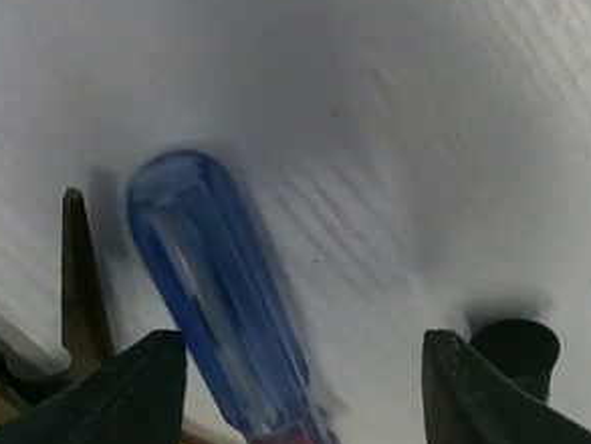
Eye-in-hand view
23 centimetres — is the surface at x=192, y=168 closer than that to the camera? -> yep
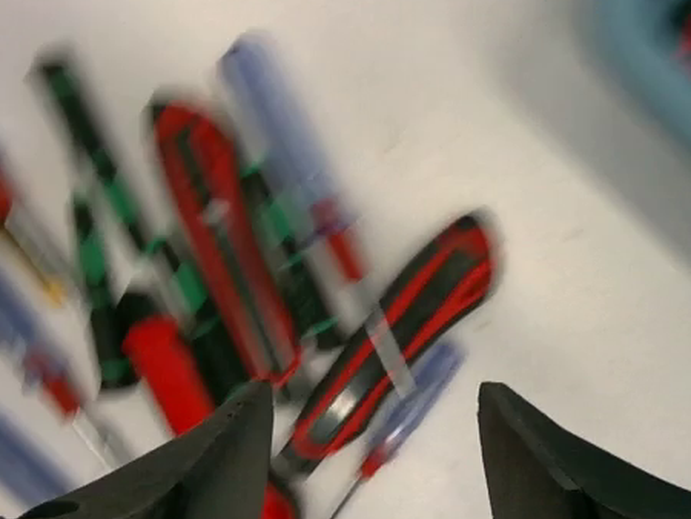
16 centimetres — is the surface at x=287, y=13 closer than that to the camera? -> nope
